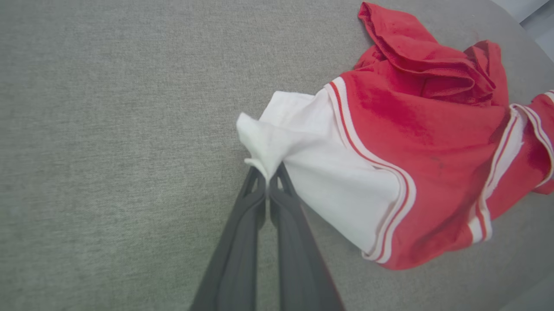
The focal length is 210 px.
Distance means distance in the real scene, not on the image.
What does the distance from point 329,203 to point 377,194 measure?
0.099ft

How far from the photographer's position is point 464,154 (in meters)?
0.175

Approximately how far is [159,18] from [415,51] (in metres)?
0.247

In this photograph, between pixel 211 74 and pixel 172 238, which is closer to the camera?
pixel 172 238

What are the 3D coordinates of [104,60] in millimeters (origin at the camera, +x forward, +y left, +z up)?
(159, 133, 69)

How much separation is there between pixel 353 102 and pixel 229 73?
106mm

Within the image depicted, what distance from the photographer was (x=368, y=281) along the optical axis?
0.490ft

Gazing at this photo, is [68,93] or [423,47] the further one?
[423,47]

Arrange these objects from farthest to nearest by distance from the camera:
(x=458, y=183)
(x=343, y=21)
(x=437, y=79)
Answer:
(x=343, y=21) > (x=437, y=79) > (x=458, y=183)

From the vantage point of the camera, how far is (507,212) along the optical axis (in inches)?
7.82

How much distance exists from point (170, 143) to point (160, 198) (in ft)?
0.124

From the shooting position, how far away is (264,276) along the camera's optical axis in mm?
134

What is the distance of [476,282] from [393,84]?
0.616 ft

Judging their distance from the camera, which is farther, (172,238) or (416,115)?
(416,115)

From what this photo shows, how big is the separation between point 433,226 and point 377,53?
167 millimetres

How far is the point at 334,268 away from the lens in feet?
0.479

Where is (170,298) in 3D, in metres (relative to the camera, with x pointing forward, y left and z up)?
(0.119, 0.061, -0.087)

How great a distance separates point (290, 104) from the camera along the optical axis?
0.544 feet

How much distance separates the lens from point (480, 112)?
0.185m

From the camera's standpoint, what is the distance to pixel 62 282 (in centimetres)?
10.9

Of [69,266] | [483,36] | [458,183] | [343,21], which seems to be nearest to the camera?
[69,266]

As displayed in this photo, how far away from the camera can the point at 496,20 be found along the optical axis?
372 mm

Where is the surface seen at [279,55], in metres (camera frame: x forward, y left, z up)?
(0.195, -0.004, 0.086)
